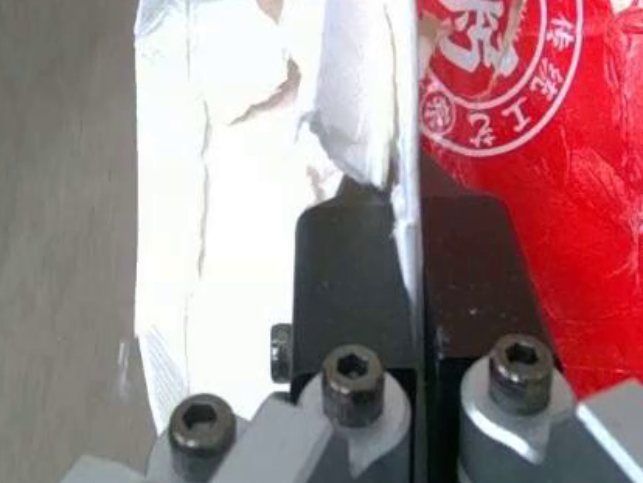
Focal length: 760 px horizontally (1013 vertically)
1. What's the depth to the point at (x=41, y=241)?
0.609 metres
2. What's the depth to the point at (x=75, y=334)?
0.558 metres
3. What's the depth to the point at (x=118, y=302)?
0.566 metres
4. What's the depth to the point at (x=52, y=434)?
0.522 metres
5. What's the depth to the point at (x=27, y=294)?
0.587 metres
